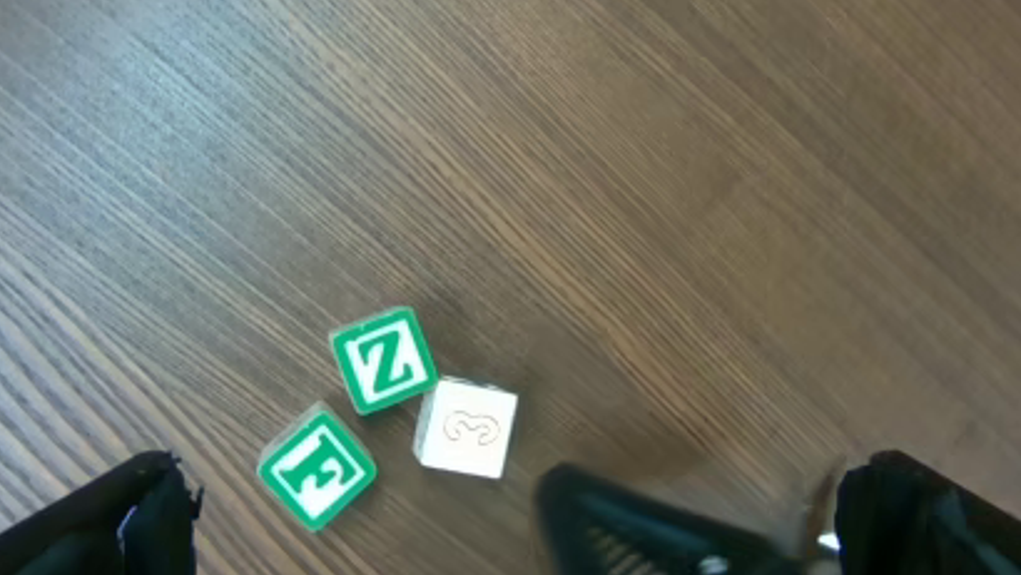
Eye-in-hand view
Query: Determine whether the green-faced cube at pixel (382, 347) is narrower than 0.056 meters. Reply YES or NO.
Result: YES
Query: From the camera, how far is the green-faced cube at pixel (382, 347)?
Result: About 28 centimeters.
